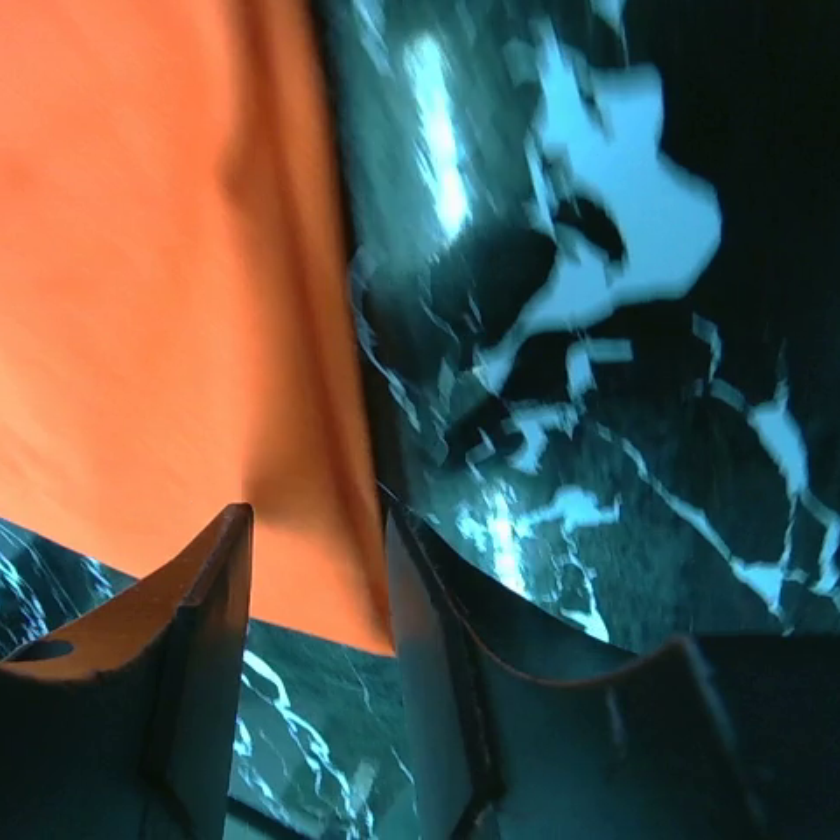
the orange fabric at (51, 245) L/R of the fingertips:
Left.
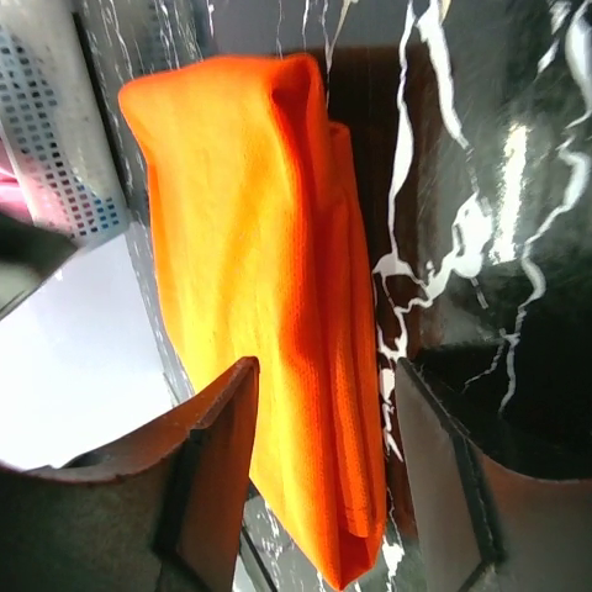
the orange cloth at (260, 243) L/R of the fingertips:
Left.
